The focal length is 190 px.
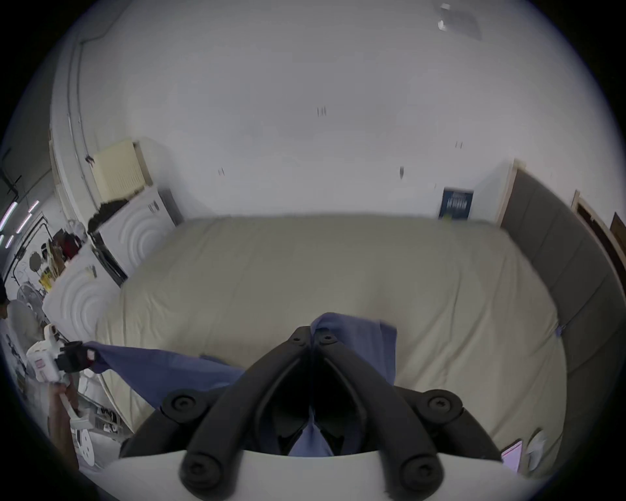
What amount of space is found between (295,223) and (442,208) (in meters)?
0.76

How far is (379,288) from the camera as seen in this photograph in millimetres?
520

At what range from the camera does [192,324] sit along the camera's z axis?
0.50 m

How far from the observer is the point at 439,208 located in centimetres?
77.9

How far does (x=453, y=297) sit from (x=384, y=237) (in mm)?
360

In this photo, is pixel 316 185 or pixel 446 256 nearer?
pixel 446 256

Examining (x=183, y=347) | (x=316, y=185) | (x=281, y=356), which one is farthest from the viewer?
(x=316, y=185)

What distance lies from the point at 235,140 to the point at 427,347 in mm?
1177

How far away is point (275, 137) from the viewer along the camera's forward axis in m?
0.78

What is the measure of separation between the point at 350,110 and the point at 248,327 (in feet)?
2.91

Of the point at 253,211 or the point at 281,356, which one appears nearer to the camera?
the point at 281,356

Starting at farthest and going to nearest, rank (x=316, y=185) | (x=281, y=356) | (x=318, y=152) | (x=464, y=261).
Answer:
(x=316, y=185), (x=318, y=152), (x=464, y=261), (x=281, y=356)

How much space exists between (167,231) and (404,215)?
163.0 cm

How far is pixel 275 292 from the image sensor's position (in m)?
0.57

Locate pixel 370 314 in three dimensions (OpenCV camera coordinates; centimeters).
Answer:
(15.3, 17.0, 46.0)

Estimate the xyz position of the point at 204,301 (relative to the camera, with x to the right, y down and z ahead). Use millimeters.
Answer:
(-382, 180, 568)

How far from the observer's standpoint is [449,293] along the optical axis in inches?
17.57

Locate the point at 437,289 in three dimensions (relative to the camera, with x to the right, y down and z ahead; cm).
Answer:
(37.4, 11.5, 46.9)

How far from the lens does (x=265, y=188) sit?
990 millimetres

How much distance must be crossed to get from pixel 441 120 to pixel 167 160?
172.0 cm

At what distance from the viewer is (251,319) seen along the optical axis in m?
0.50

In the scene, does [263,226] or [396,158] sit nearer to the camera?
[396,158]

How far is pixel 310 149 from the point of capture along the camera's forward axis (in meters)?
0.78
